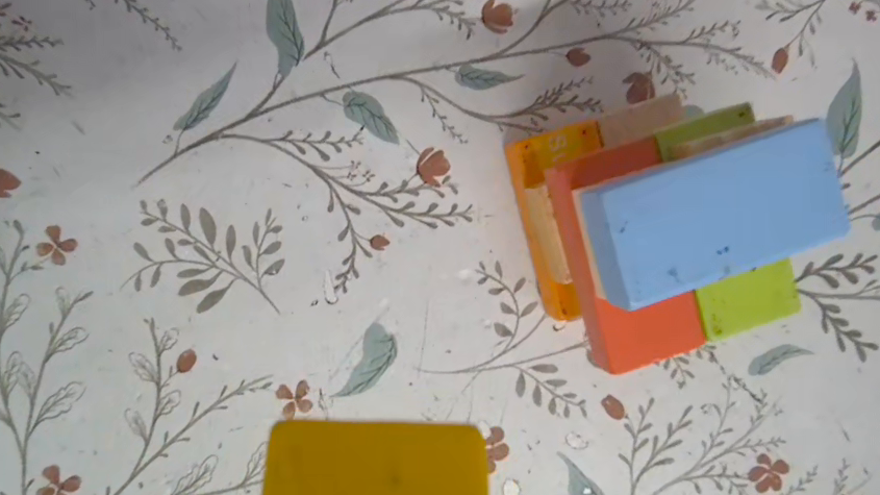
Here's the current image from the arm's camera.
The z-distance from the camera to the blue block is 17.5cm.
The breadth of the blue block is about 3.0cm.
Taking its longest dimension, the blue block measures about 6.5cm.
